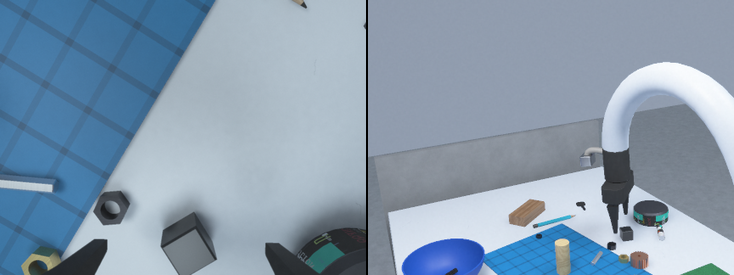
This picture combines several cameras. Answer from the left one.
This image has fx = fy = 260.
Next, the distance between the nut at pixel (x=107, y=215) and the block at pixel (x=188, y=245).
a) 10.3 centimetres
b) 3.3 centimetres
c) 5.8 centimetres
c)

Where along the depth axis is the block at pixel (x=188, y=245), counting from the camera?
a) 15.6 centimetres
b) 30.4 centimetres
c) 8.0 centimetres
a)

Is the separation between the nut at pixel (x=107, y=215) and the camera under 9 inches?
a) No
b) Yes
b)

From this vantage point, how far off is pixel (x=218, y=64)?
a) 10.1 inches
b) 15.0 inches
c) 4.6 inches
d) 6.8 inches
d)

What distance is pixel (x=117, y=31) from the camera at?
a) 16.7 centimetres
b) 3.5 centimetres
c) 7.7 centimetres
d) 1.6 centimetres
a)

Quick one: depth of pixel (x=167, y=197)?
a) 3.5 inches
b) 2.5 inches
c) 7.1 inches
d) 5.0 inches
c)

